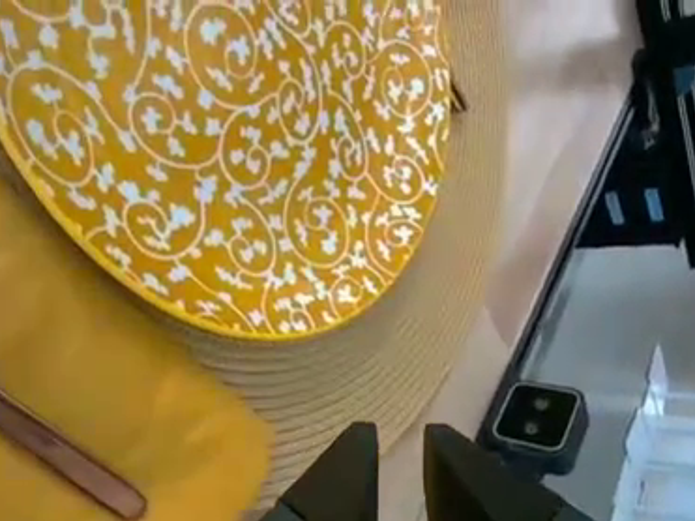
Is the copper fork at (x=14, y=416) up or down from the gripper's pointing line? down
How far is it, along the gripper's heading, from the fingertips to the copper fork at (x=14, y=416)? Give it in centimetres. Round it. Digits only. 5
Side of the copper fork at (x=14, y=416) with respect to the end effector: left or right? left
